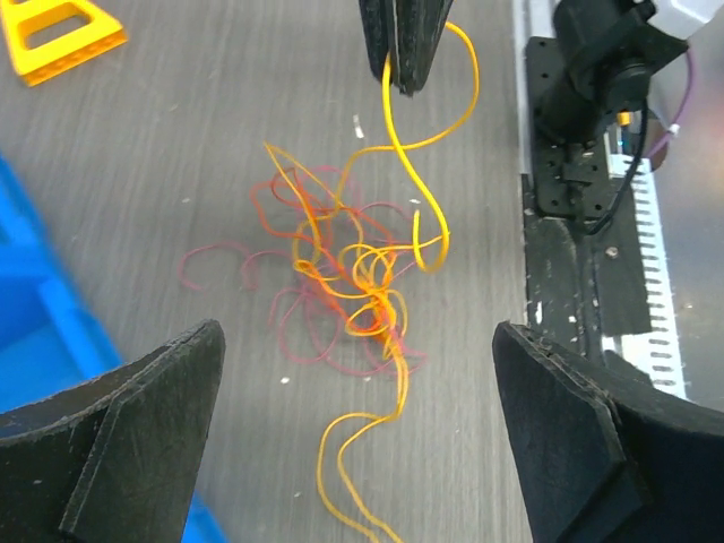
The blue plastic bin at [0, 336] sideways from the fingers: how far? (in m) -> 0.261 m to the left.
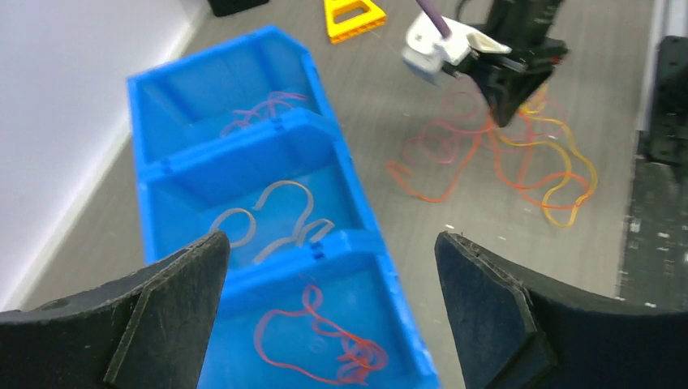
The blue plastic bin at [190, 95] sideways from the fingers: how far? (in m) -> 0.215 m to the left.
